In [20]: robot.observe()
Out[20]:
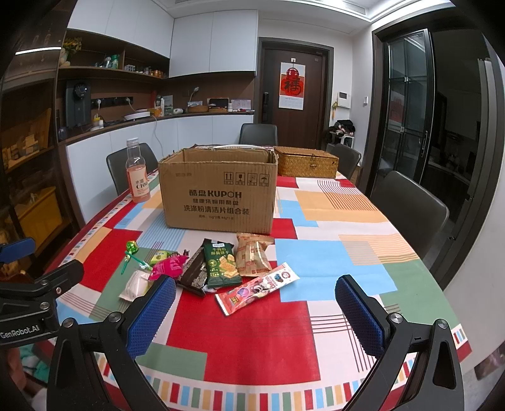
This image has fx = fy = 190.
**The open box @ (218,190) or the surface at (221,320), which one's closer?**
the surface at (221,320)

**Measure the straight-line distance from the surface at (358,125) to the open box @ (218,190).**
approximately 230 cm

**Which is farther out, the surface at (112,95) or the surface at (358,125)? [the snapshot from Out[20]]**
the surface at (358,125)

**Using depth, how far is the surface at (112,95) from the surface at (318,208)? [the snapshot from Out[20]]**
approximately 199 cm

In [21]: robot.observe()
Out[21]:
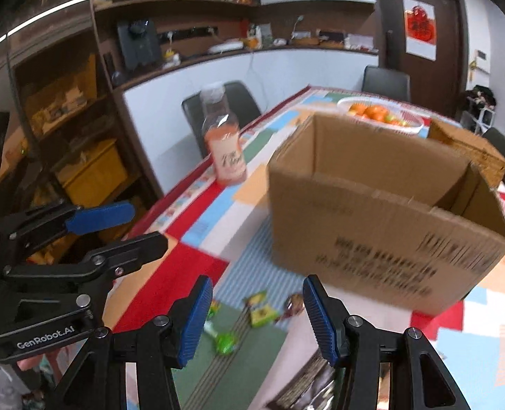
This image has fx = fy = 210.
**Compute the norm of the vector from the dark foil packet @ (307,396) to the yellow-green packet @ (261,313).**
approximately 11 cm

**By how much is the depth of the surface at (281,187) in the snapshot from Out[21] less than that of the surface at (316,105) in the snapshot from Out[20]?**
207 cm

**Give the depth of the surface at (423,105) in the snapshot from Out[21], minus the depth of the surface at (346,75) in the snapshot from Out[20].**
-25 cm

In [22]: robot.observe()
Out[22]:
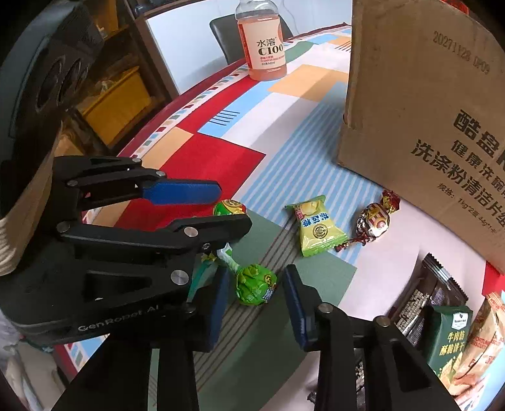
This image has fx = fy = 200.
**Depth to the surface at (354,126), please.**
approximately 11 cm

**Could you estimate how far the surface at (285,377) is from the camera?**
approximately 9 cm

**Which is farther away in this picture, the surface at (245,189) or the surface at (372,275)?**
the surface at (245,189)

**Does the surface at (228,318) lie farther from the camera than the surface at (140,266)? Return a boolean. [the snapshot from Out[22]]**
true

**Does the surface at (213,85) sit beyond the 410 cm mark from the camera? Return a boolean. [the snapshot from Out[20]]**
false

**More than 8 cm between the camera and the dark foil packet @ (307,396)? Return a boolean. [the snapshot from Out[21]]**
true

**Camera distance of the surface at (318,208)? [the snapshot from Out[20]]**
approximately 53 cm

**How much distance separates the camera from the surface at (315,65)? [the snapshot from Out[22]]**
approximately 28 cm

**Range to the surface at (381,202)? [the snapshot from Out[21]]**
approximately 13 cm

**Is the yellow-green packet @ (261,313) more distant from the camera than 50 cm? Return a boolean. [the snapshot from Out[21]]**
false

